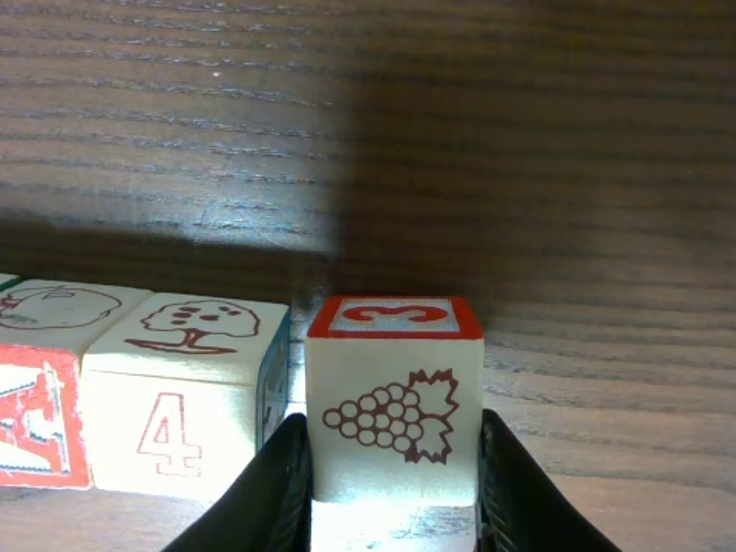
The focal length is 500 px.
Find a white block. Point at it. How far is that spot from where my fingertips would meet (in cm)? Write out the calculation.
Where the fingertips would meet: pixel (384, 456), depth ≈ 9.5 cm
White block: pixel (186, 365), depth ≈ 8.5 cm
Forward = object depth - fingertip depth = 8.5 - 9.5 = -1.0 cm
Right of the fingertips ≈ -3.4 cm
Down from the fingertips ≈ -1.9 cm
Total distance = √(forward² + right² + down²) = √((-1.0)² + (-3.4)² + (-1.9)²) = 4.0 cm
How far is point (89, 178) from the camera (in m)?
0.104
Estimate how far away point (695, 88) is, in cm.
9.8
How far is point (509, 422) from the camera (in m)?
0.121
